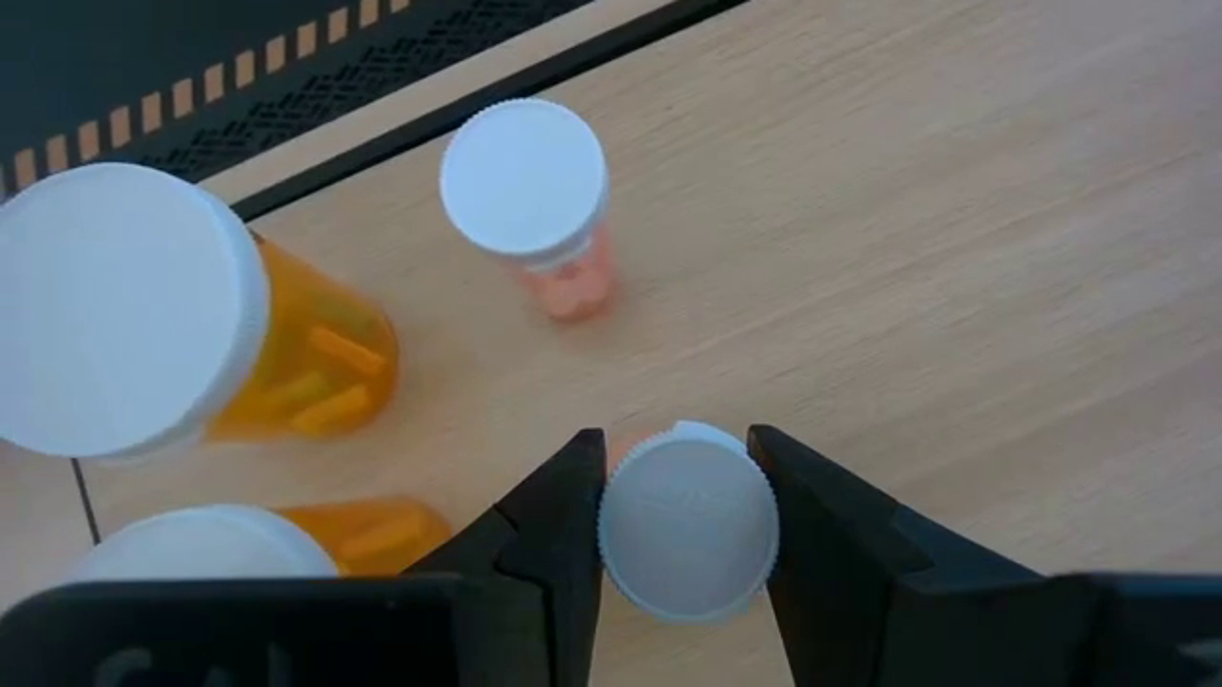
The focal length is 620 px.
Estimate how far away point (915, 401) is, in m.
0.15
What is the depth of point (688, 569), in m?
0.08
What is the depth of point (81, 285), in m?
0.09
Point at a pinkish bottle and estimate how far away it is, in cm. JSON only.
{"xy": [524, 163], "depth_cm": 9.5}
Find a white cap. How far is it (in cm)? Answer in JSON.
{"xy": [134, 277], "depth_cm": 8.7}
